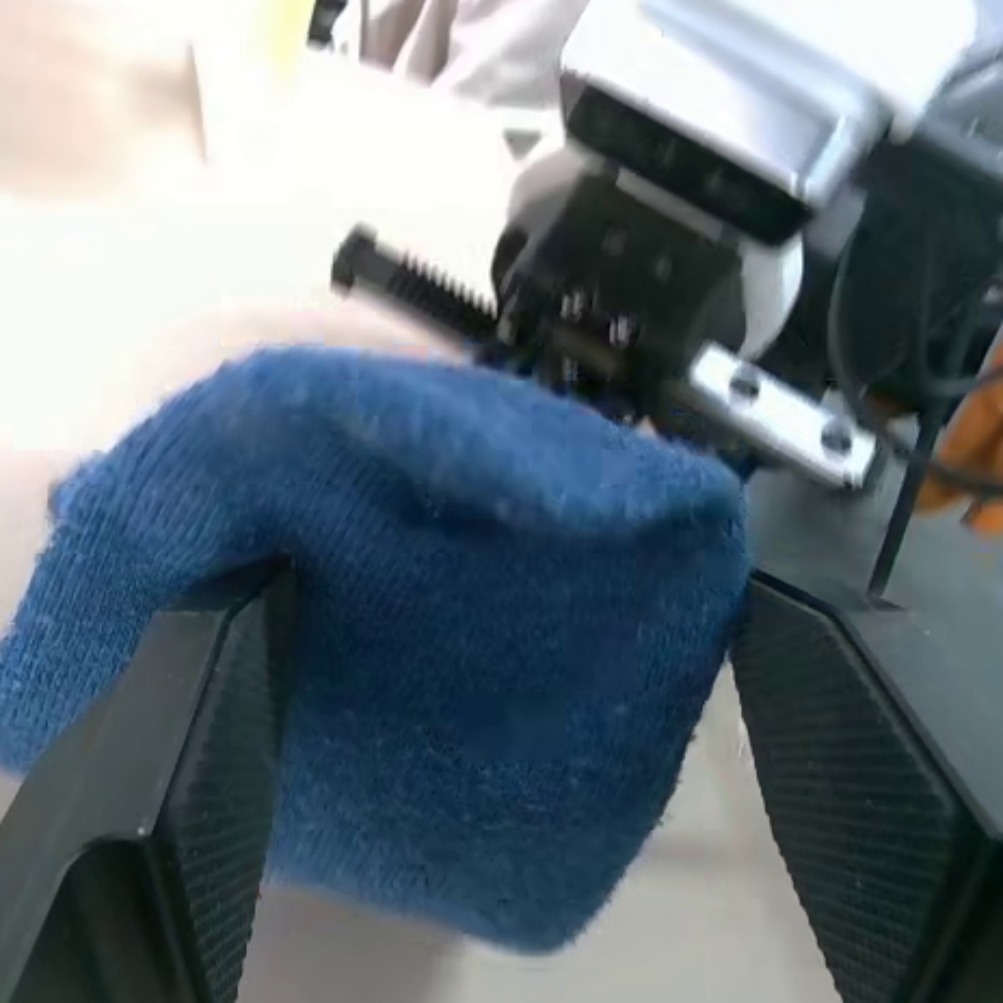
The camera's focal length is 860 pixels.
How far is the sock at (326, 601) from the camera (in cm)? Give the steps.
Physical size ≈ 8.1 cm
Endpoints: (52, 496), (687, 739)
Apparent size = √((687 − 52)² + (739 − 496)²) = 680 px
Distance = focal length × physical size / apparent size = 860 × 8.1 / 680 = 10.2 cm
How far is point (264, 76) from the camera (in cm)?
39.7
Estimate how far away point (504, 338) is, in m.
0.179
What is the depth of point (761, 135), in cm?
12.8
